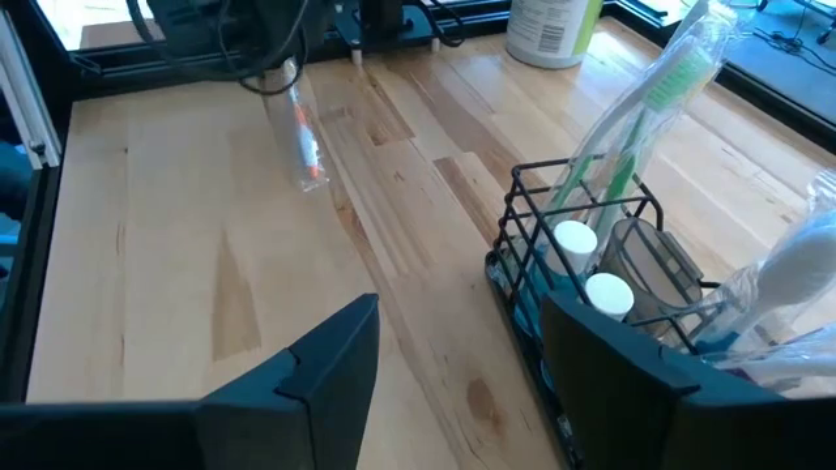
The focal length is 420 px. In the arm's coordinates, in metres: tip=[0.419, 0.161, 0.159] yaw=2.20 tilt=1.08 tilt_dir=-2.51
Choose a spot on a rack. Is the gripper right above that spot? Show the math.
Rack: at (506, 255)
Where the gripper would land: (449, 466)
Offset right in the image: about 0.041 m
Offset up in the image: about 0.121 m
Image right, in the arm's axes = (cos(yaw), sin(yaw)) = (cos(2.20), sin(2.20)) = (-0.589, 0.808)
Image up, in the arm's axes = (-sin(yaw), cos(yaw)) = (-0.808, -0.589)
Move = offset right * image right + offset up * image up = 0.041 * (-0.589, 0.808) + 0.121 * (-0.808, -0.589) = (-0.122, -0.038) m
Goal = tip + move = (0.419, 0.161) + (-0.122, -0.038) = (0.297, 0.123) m
Distance to move = sqrt((-0.122)^2 + (-0.038)^2) = 0.128 m
Lined up (within 0.02 m)? 0.128 >= 0.02, so no
